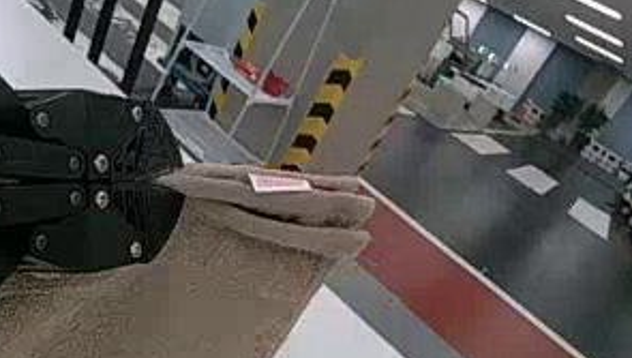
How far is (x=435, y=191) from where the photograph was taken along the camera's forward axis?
12.800ft

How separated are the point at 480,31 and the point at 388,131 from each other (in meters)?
3.254

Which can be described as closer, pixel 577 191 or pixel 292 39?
pixel 292 39

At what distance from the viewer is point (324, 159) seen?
2628mm

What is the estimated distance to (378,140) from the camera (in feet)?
9.984

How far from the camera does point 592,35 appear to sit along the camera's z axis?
6.444 metres

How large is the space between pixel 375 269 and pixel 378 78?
101.4 centimetres

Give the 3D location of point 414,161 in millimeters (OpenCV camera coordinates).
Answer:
(938, -162, 4381)

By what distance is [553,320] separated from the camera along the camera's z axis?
2.782m

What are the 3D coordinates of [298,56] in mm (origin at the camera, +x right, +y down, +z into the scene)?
(-86, -628, 2400)

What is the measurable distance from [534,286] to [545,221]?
6.472 feet

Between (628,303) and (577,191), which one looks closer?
(628,303)

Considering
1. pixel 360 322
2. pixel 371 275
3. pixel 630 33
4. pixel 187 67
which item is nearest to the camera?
pixel 360 322

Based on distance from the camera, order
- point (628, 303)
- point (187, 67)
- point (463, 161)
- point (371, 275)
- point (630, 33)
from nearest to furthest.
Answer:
point (371, 275) < point (187, 67) < point (628, 303) < point (463, 161) < point (630, 33)

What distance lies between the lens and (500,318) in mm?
2471

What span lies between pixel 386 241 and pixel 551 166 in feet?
18.594

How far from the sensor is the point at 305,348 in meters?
0.435

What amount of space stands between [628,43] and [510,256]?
191.34 inches

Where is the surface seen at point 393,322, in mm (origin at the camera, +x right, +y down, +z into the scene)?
(333, 619, 1988)

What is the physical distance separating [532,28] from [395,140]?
12.113 ft

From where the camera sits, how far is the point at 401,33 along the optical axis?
2.398 m

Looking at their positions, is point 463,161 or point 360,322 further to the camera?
point 463,161

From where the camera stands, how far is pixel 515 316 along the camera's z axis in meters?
2.589
